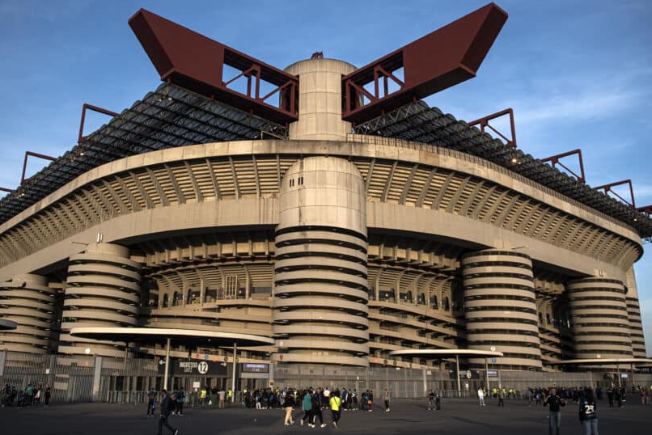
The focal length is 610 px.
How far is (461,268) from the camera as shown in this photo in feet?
227

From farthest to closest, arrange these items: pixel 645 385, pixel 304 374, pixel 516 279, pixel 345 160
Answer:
1. pixel 645 385
2. pixel 516 279
3. pixel 345 160
4. pixel 304 374

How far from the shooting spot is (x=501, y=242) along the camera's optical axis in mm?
66793

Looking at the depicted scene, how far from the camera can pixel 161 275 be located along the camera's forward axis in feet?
225

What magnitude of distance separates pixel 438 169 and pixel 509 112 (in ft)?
44.3

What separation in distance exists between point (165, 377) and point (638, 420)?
2486 centimetres

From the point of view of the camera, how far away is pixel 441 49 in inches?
1940

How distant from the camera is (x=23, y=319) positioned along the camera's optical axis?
75.0 metres

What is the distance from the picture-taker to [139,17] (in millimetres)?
47055

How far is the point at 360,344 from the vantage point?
5281 centimetres

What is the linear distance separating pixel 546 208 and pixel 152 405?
2133 inches

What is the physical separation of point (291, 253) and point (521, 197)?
28.2 m

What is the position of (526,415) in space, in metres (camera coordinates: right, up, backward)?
(10.75, -10.61, -33.06)

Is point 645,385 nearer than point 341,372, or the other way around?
point 341,372

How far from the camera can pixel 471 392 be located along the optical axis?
58131 millimetres

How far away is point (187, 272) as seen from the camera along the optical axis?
6640 centimetres

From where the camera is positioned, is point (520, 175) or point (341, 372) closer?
point (341, 372)

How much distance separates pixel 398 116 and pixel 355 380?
24116mm

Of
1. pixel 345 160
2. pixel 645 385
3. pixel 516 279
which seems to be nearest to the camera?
pixel 345 160

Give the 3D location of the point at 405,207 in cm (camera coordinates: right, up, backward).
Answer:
(776, 100, -5936)

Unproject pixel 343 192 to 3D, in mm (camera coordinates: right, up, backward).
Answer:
(1537, 2191, -53753)

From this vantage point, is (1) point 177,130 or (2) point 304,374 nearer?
(2) point 304,374

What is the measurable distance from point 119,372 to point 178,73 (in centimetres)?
2282
